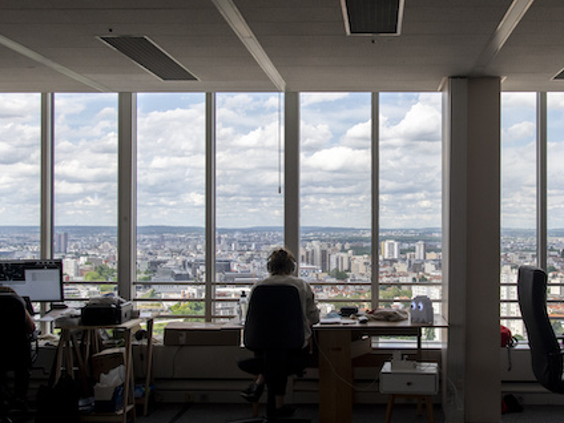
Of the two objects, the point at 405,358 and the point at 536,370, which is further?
the point at 405,358

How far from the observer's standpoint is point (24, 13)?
382 centimetres

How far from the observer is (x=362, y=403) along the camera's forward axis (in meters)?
5.51

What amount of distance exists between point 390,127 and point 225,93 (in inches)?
68.1

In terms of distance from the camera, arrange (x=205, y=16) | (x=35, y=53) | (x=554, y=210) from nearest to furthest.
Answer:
1. (x=205, y=16)
2. (x=35, y=53)
3. (x=554, y=210)

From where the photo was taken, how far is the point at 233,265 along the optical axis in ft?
20.4

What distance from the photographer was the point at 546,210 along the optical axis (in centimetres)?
569

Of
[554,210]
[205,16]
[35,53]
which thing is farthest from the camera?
[554,210]

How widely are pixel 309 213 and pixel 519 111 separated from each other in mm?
2348

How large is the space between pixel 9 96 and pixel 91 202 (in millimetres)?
1405

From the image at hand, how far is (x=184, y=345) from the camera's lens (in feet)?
18.7

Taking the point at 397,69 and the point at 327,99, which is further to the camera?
the point at 327,99

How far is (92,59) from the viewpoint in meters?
4.81

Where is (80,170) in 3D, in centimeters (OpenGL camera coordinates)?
(-203, 41, -646)

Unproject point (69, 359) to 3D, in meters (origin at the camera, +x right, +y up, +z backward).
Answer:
(-1.79, -1.27, -5.38)

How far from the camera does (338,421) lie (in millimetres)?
4800

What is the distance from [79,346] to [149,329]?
617 mm

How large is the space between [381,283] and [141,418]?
98.4 inches

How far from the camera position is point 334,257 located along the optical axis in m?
6.05

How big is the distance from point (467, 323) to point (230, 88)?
3035mm

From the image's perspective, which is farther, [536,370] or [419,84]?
[419,84]

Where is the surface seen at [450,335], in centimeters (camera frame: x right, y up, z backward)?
(143, -106, -497)

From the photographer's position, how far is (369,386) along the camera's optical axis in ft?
17.9
